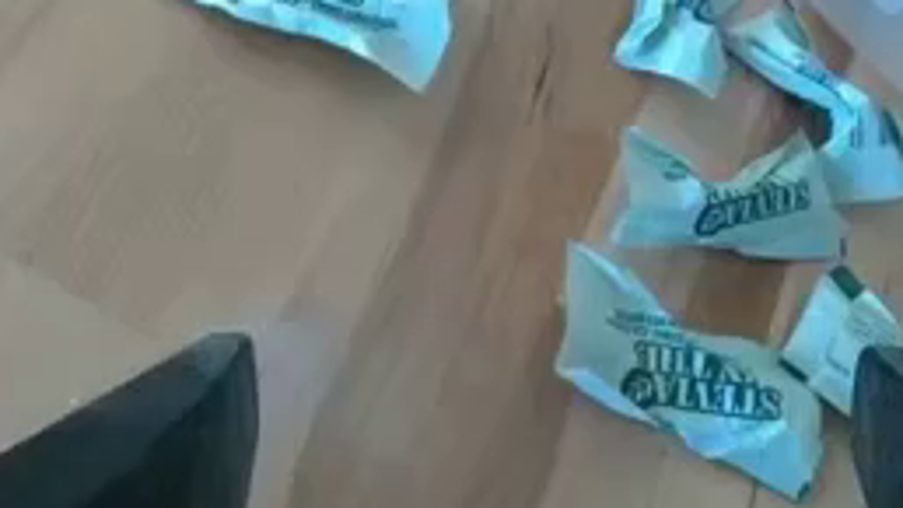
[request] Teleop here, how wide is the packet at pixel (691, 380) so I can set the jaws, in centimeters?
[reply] 2.1 cm
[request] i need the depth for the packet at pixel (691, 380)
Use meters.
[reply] 0.220 m
